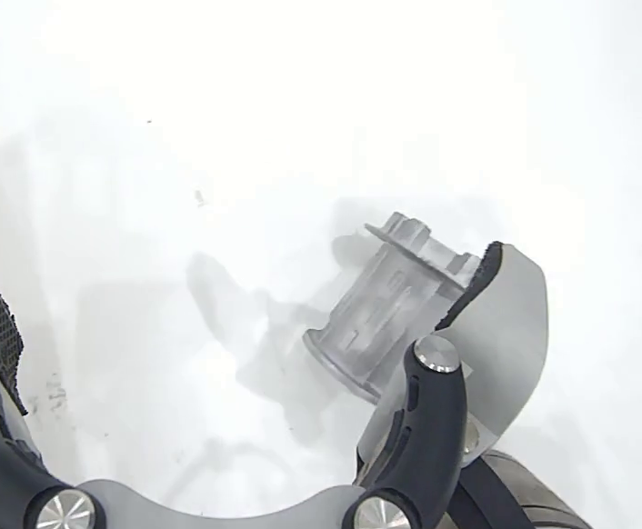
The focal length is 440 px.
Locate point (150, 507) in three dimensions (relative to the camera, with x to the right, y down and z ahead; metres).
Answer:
(-0.025, 0.035, 0.061)

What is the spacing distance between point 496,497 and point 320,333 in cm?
9.7

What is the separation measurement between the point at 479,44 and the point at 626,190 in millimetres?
93

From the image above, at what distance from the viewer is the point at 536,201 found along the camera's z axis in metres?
0.21

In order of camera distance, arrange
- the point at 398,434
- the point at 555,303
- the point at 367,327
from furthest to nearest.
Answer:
the point at 555,303 → the point at 367,327 → the point at 398,434

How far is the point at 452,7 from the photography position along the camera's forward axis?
0.21 meters

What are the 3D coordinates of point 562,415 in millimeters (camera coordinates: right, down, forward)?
(99, 63, 201)

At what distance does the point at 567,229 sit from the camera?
0.21 meters

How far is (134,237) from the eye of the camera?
8.56 inches

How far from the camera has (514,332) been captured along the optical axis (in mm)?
91

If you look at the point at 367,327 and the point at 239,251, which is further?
the point at 239,251

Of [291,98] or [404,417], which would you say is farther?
[291,98]

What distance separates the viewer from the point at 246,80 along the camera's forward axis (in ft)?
0.72

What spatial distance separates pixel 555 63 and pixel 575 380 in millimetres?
142

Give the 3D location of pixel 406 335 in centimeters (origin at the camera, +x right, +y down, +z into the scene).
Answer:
(2.8, 2.6, 16.5)

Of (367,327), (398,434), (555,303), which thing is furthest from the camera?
(555,303)

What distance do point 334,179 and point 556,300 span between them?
0.365 feet

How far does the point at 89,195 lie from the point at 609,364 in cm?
26.1

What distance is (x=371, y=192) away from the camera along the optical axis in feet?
0.69

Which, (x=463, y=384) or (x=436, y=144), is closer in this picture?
(x=463, y=384)

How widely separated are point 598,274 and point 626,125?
6.8 centimetres

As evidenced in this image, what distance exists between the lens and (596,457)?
0.20 m

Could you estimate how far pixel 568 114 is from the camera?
20.8cm
